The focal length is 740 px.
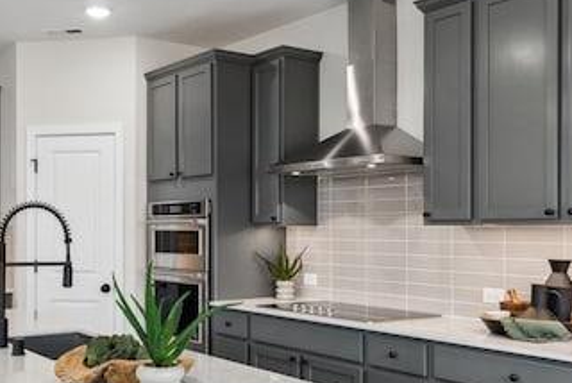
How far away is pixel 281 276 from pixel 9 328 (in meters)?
2.04

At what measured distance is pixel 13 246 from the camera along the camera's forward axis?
551 centimetres

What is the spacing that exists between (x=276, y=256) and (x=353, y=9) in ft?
5.40

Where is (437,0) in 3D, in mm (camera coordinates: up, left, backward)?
(910, -713, -3694)

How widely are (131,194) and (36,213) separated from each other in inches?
28.8

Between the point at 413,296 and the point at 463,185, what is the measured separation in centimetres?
86

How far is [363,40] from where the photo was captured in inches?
169

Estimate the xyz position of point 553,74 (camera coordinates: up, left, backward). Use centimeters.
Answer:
(48, -110, -326)

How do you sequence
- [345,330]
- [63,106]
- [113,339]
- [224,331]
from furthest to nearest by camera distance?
[63,106] > [224,331] > [345,330] > [113,339]

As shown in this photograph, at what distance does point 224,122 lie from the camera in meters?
4.71

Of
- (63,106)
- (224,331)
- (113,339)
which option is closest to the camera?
(113,339)

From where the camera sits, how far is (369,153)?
3.94 metres

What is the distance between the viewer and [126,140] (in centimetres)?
531

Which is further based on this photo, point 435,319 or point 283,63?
point 283,63

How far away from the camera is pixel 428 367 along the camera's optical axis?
11.0ft

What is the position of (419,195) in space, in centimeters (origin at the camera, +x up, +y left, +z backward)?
(-3, -72, -419)

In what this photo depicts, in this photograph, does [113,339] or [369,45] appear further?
[369,45]

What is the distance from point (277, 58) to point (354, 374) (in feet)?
6.78

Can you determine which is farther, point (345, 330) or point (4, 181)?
point (4, 181)

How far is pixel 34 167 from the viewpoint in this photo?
536 centimetres

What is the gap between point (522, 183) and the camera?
3.35 meters

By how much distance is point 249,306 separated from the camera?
14.2ft

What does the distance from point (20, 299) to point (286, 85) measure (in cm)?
256
